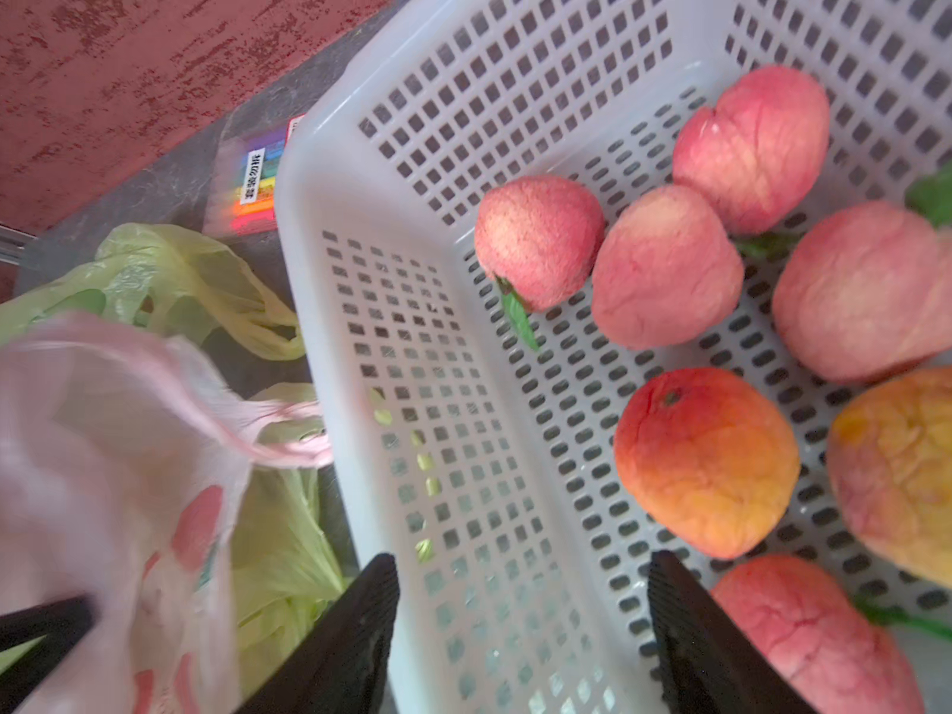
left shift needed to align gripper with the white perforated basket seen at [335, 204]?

yep

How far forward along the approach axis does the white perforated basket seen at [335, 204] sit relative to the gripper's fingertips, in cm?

15.3 cm

